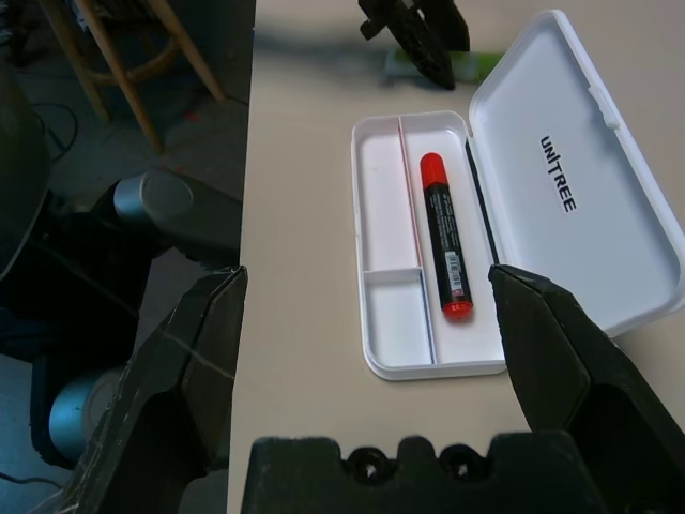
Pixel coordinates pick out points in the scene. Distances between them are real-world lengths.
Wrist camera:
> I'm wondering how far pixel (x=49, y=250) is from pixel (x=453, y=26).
around 40.9 cm
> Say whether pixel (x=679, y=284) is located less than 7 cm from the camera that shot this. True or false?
false
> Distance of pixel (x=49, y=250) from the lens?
around 39.1 cm
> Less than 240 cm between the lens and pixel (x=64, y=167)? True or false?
true
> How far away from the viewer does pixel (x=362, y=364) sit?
around 24.3 cm
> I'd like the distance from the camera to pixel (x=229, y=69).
around 161.5 cm
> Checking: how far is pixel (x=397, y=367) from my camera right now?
around 23.1 cm
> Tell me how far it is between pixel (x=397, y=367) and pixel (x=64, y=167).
around 163.6 cm
